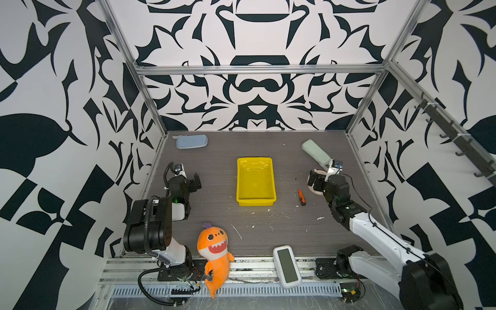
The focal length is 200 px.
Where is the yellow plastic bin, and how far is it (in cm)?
(255, 185), 100.4 cm
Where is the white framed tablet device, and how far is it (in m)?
(287, 269), 0.714 m
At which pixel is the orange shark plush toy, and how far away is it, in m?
(212, 243), 0.735 m
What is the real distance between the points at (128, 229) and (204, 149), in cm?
71.2
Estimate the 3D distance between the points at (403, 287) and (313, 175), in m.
0.411
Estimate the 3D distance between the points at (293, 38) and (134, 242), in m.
0.939
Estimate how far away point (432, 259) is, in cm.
42.4
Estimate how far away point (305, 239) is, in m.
0.830
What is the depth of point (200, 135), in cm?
117.6
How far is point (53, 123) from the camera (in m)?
0.564
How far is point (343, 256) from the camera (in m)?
0.667
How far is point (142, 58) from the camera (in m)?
0.926
